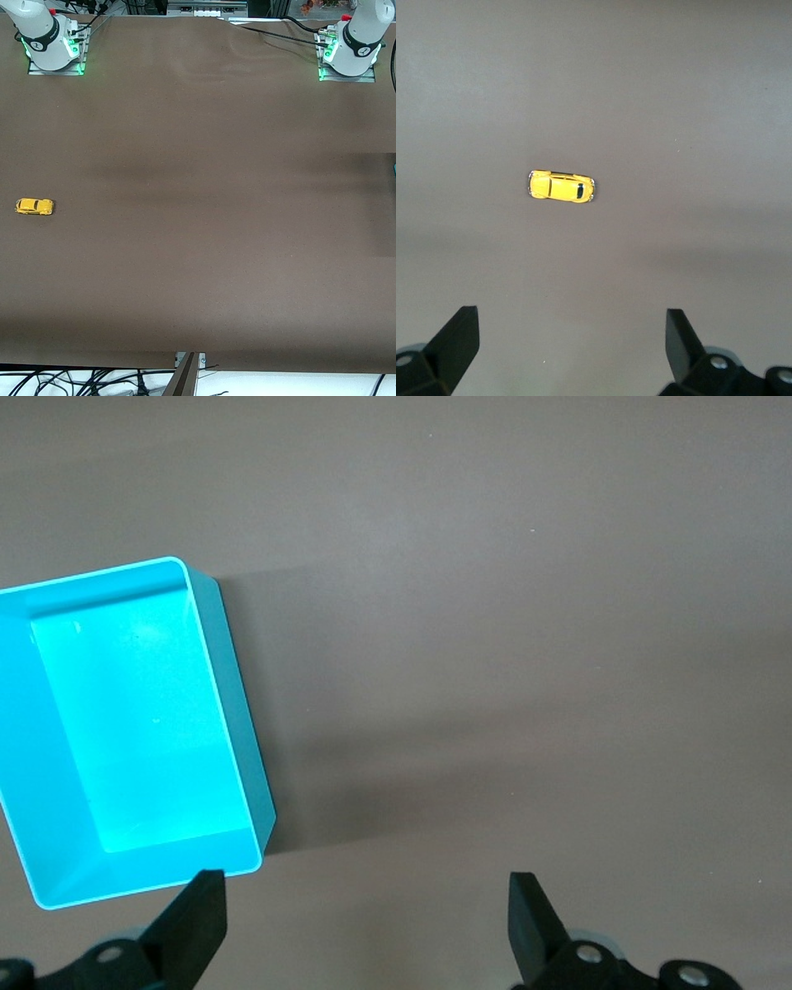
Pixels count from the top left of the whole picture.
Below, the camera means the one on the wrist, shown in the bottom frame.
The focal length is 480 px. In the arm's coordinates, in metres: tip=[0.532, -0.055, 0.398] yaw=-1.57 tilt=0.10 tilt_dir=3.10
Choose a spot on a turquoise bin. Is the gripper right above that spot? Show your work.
Turquoise bin: pixel (236, 706)
Spot straight below the gripper: (392, 686)
Offset right in the image ≈ -0.164 m
Offset up in the image ≈ -0.008 m
Image right, in the arm's axes = (cos(yaw), sin(yaw)) = (cos(-1.57), sin(-1.57)) = (0.001, -1.000)
Image up, in the arm's axes = (-sin(yaw), cos(yaw)) = (1.000, 0.001)
Move = offset right · image right + offset up · image up = -0.164 · (0.001, -1.000) + (-0.008) · (1.000, 0.001) = (-0.008, 0.164) m
Goal = tip + move = (0.532, -0.055) + (-0.008, 0.164) = (0.524, 0.109) m
Distance to move = √((-0.008)² + 0.164²) = 0.164 m
Lined up (within 0.02 m)? 0.164 ≥ 0.02, so no
